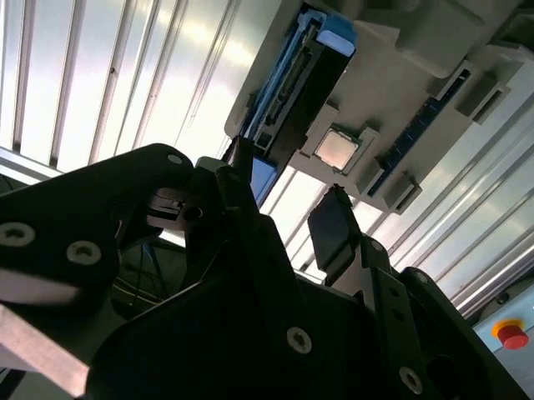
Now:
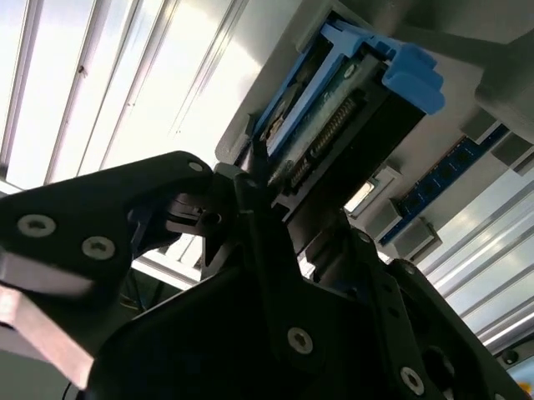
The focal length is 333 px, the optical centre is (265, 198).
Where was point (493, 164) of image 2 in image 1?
[459, 117]
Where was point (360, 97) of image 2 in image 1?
[307, 52]
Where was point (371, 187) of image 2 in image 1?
[356, 146]
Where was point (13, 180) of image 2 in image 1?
[62, 169]
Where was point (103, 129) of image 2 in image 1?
[133, 119]
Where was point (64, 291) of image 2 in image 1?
on the gripper
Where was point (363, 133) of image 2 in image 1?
[312, 76]
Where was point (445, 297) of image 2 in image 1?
[437, 246]
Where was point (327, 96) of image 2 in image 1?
[293, 58]
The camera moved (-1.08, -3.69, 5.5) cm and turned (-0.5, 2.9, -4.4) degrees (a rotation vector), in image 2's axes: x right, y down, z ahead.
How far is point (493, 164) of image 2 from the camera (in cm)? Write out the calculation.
In image 1: (459, 117)
Lens distortion: small
Without the rotation = (459, 117) rotated by (0.5, -2.9, 4.4) degrees = (443, 130)
Disparity in x = 443 - 493 = -50 px
Pixels from centre = 443 - 265 = 178 px
Depth = (focal length · move right - pixels from centre · move ahead) / disparity = (333 · (-1.08) - 178 · 5.5) / (-50) = (-359.64 - 979) / (-50) = -1338.64 / (-50) = 26.8 cm
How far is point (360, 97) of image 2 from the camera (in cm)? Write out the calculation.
In image 1: (307, 52)
Lens distortion: small
Without the rotation = (307, 52) rotated by (0.5, -2.9, 4.4) degrees = (301, 52)
Disparity in x = 301 - 360 = -59 px
Pixels from centre = 301 - 265 = 36 px
Depth = (focal length · move right - pixels from centre · move ahead) / disparity = (333 · (-1.08) - 36 · 5.5) / (-59) = (-359.64 - 198) / (-59) = -557.64 / (-59) = 9.5 cm
